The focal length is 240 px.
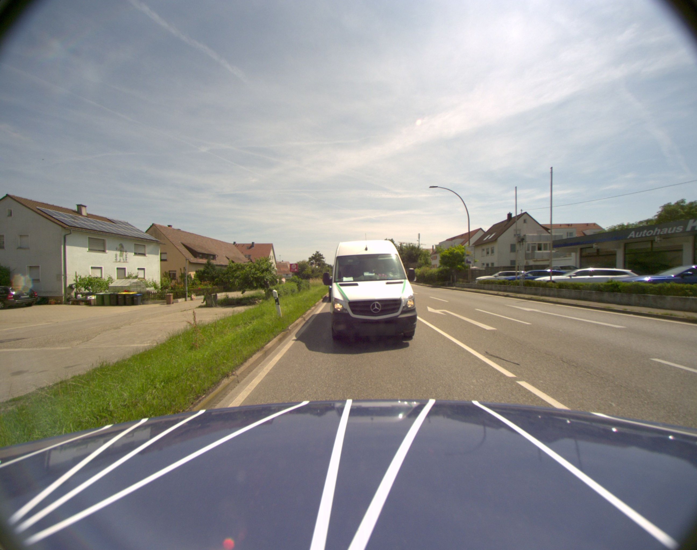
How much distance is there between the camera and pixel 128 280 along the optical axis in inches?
917

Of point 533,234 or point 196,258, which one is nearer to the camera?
point 196,258

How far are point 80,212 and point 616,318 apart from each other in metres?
41.5

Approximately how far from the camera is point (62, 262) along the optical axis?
68.5 ft

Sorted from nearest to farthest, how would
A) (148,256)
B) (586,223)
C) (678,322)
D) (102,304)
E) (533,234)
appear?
1. (678,322)
2. (102,304)
3. (148,256)
4. (533,234)
5. (586,223)

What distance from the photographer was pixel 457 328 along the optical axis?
7224 millimetres

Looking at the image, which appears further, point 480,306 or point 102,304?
point 102,304

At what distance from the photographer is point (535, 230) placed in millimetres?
42026

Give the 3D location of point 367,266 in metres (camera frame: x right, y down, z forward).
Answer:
(0.54, -0.35, 7.28)

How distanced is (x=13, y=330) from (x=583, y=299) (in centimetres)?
2667

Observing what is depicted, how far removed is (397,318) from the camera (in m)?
5.04

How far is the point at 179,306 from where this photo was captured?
20753mm

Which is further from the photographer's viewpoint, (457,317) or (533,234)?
(533,234)

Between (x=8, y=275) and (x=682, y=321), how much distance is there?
40.6 m

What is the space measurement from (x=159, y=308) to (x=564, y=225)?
288ft

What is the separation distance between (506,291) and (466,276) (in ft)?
36.6

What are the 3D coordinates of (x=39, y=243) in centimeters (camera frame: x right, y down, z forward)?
(-2640, -286, 2085)

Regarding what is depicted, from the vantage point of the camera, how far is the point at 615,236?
61.2 feet

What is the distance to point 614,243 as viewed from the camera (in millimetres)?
19876

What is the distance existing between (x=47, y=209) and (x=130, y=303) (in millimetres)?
12867

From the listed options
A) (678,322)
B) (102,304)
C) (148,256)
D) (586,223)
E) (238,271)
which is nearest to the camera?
(678,322)

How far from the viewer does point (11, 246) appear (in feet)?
68.5

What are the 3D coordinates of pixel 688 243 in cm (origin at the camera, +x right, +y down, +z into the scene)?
(2258, -228, 1633)
